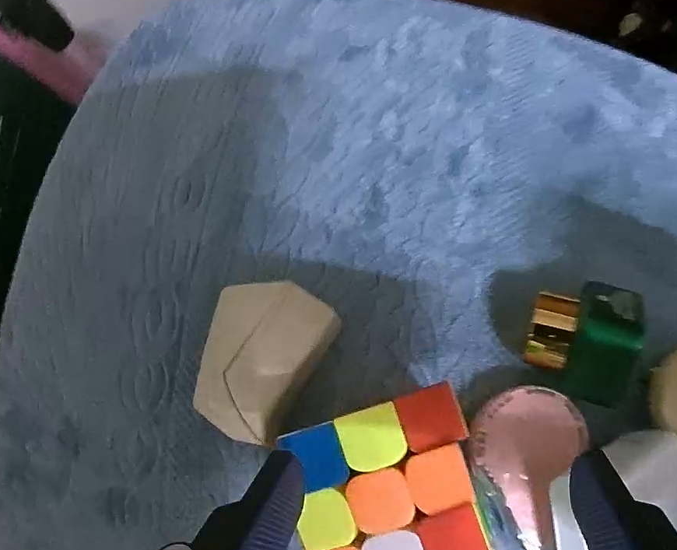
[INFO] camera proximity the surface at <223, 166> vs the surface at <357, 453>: The surface at <357, 453>
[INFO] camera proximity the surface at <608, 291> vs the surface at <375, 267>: The surface at <608, 291>
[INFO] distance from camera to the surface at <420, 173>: 20.7 cm
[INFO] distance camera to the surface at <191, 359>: 19.4 cm
